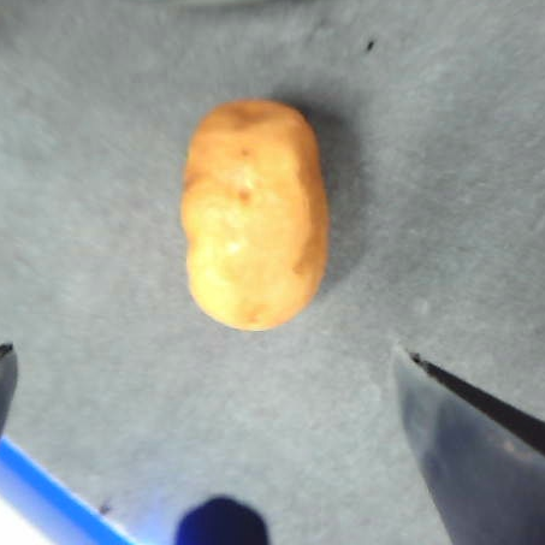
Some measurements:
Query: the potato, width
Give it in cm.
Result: Around 5.9 centimetres.
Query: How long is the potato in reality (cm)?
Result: Around 9.2 centimetres.
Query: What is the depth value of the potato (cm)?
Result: Around 19.8 centimetres.
